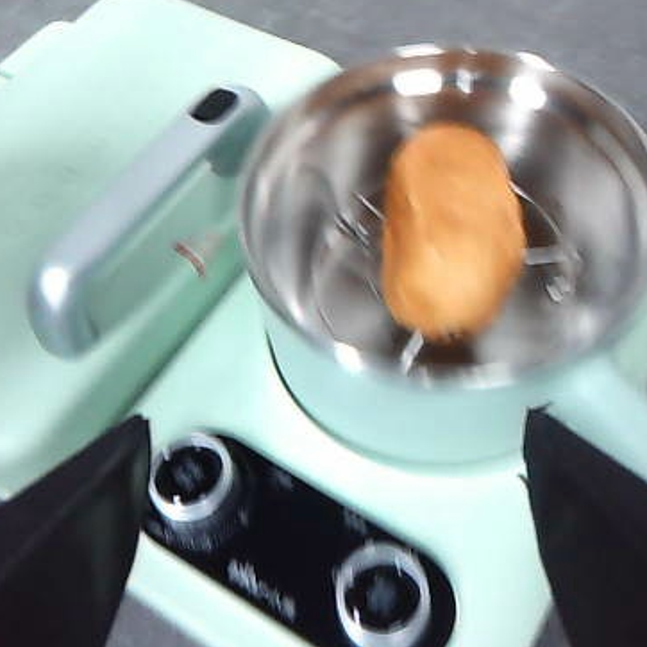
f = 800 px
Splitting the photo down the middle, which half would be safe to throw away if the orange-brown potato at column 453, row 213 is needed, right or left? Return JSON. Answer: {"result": "left"}
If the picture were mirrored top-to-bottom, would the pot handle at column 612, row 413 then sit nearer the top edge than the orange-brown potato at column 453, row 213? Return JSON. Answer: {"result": "yes"}
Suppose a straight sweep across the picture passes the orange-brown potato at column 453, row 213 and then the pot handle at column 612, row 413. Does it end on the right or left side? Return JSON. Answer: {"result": "right"}
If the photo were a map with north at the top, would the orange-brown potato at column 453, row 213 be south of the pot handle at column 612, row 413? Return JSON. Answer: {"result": "no"}
